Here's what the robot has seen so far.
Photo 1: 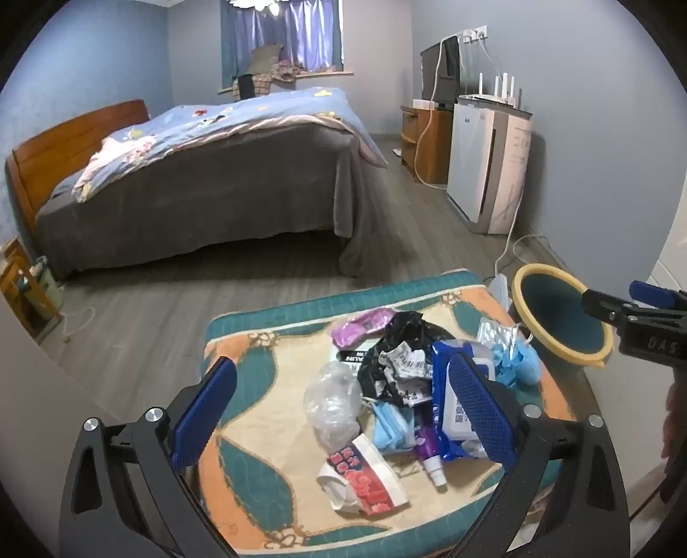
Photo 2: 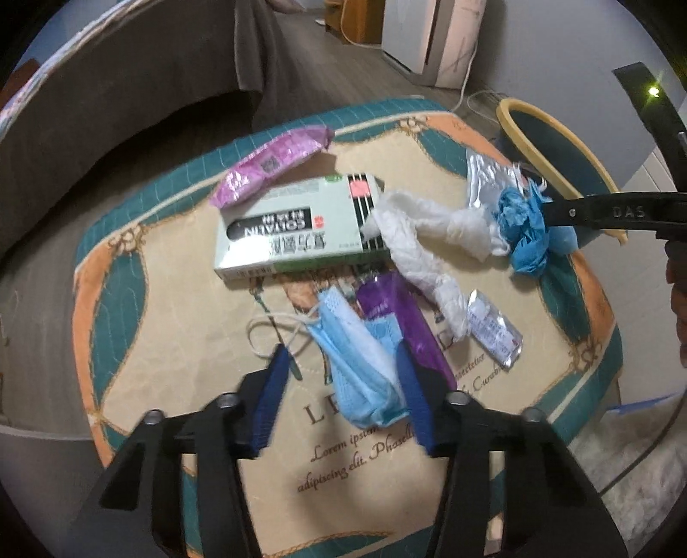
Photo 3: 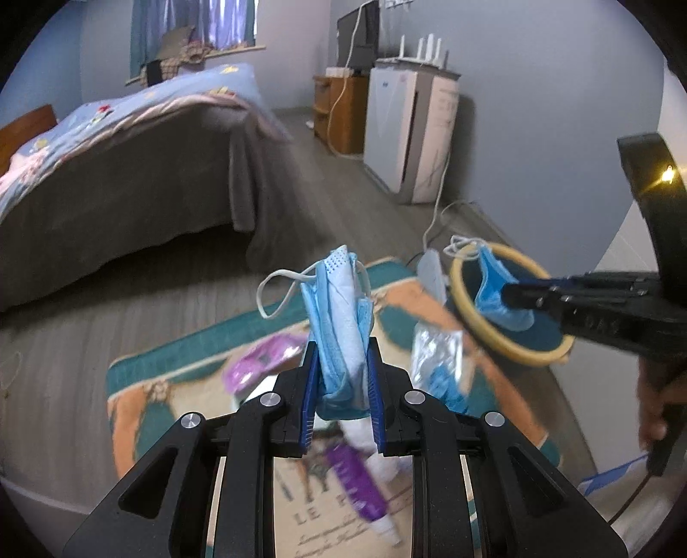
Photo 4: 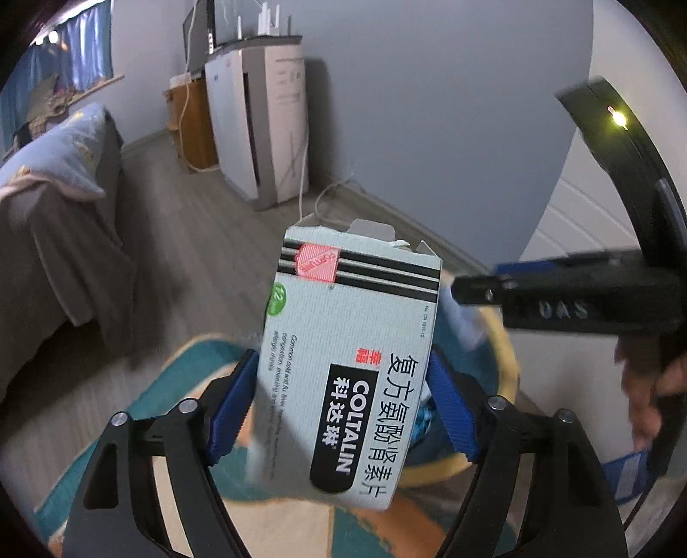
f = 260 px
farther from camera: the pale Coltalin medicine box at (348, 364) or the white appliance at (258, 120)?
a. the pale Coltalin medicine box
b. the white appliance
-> b
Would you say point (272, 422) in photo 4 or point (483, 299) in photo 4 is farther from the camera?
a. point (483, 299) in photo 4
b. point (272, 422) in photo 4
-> a
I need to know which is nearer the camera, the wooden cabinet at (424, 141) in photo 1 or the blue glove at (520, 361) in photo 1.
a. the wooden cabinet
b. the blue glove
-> b
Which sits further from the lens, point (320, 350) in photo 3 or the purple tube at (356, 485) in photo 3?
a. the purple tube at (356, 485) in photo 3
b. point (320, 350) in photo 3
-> a
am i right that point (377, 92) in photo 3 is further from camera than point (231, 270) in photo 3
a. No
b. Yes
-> b
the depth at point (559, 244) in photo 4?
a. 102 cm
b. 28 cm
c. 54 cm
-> b
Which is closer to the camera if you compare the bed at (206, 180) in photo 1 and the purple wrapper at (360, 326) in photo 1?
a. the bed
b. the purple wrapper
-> b
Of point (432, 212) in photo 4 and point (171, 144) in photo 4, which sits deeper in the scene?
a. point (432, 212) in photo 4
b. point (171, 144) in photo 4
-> b
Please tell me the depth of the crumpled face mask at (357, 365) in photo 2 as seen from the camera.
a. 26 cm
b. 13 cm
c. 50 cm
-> b
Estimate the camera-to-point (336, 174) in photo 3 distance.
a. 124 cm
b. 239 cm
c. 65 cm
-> a
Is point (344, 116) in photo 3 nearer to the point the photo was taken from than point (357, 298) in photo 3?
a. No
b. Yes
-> a
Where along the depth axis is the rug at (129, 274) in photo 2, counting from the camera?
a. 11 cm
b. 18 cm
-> b
